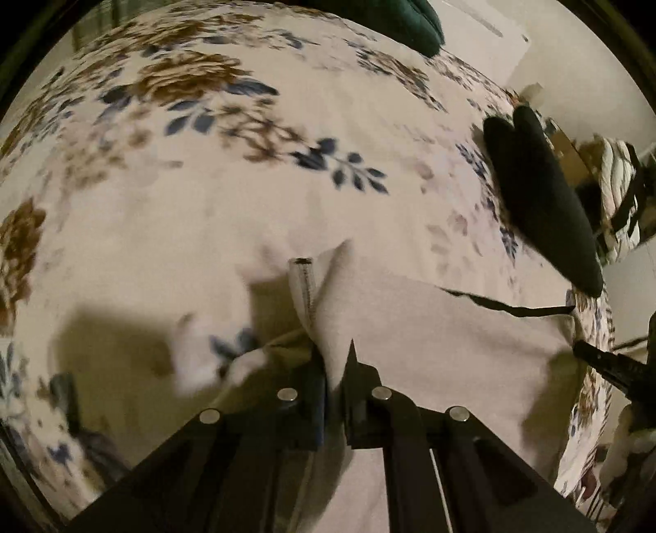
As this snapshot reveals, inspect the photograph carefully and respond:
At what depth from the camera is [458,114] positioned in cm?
36.1

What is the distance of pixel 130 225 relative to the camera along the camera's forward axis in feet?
0.45

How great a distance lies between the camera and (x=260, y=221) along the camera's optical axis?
168mm

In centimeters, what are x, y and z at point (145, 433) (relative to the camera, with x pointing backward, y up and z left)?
(-9.9, -9.5, 11.3)

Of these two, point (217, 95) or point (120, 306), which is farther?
point (217, 95)

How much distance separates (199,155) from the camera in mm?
170

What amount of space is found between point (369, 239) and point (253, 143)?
0.13 meters

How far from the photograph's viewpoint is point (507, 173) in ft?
0.97

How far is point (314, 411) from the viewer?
71 millimetres

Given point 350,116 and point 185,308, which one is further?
point 350,116

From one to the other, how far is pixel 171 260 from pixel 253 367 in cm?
8.7

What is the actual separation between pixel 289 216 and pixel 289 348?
93 millimetres

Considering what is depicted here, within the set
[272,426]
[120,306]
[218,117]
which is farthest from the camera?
[218,117]

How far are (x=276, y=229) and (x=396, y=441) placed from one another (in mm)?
149

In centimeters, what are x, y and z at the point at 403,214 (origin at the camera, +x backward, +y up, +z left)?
(-20.9, 5.7, -6.4)

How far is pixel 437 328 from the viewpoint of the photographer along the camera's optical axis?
165 mm

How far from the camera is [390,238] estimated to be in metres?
0.20

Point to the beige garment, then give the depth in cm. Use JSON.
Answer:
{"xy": [431, 328], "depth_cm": 16.4}
